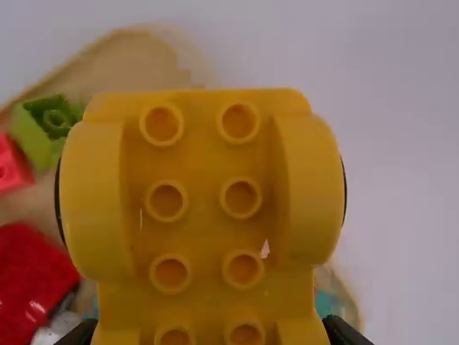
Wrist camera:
**Would it be wrong to say the gripper is to the right of the green block seen at 43,121 in the wrist camera image?**
no

**If only the left half of the picture were kept, would the green block seen at 43,121 be cropped out?**
no

